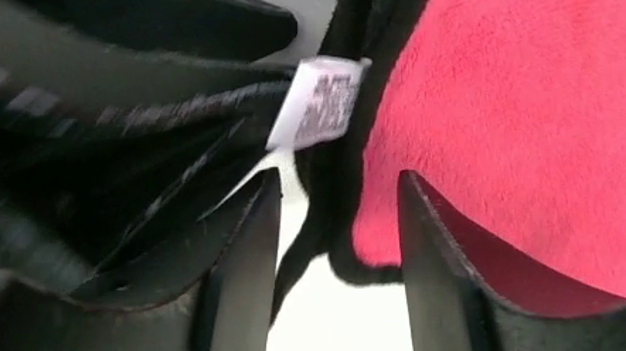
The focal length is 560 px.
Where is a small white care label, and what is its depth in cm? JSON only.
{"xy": [317, 108], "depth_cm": 13.8}
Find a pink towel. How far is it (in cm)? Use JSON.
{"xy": [562, 2], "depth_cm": 14.7}
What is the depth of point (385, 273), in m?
0.191
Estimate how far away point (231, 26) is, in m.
0.154
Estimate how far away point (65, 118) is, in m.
0.077
